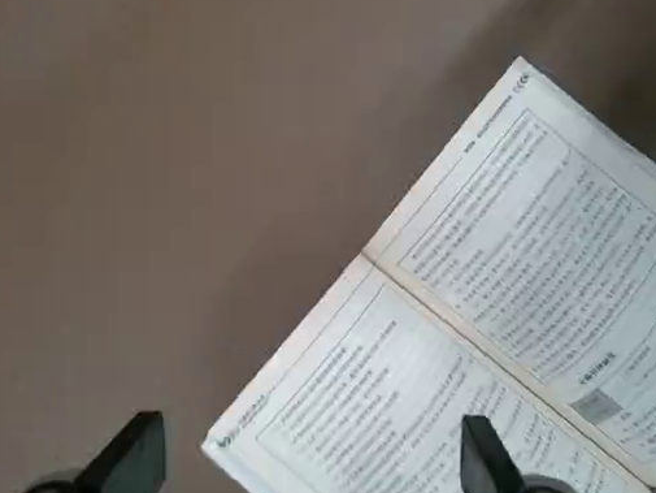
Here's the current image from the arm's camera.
How much distance lies between the point at (282, 63) and the point at (66, 245), point to point in cm? 18.9
How much distance lies between the point at (439, 237) and the point at (373, 241), point to point in cm? 4.1
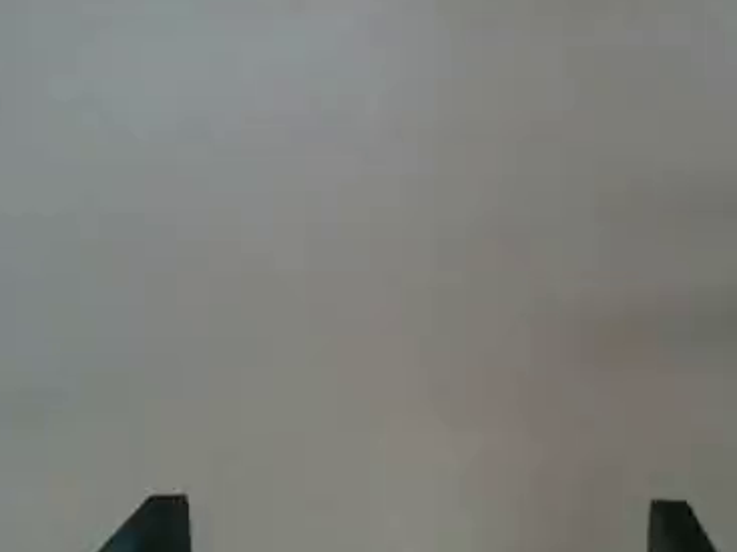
How much distance lies between the point at (448, 482) and the point at (571, 438), point to point in cm? 10.1
How much distance lies between the point at (113, 438) and the point at (61, 340), point to point in cm? 8.8
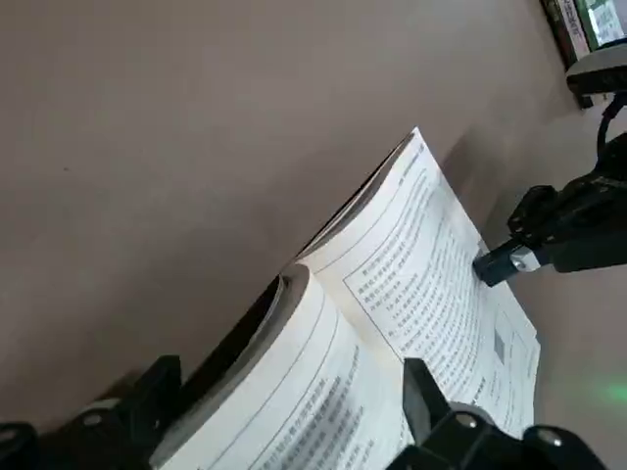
How much distance lies between the point at (200, 229) and the point at (527, 208), point to point in cm? 27.3
How much distance lies between the point at (265, 26) and the point at (545, 116), point to point in cm? 42.4
